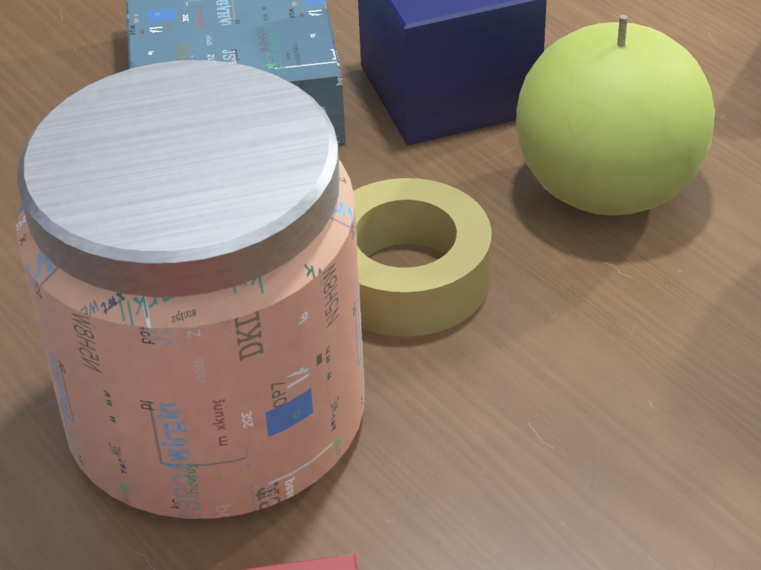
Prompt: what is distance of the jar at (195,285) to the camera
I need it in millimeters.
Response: 377 mm from the camera.

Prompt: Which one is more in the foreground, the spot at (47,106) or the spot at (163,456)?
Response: The spot at (163,456) is in front.

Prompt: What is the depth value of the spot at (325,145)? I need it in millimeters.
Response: Somewhere near 398 mm.

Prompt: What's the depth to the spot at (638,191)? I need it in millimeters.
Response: Depth: 496 mm.

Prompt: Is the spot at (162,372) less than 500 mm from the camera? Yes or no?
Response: Yes.

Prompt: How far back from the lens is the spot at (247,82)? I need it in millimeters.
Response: The depth is 418 mm.

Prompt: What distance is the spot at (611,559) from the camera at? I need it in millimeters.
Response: 424 mm from the camera.

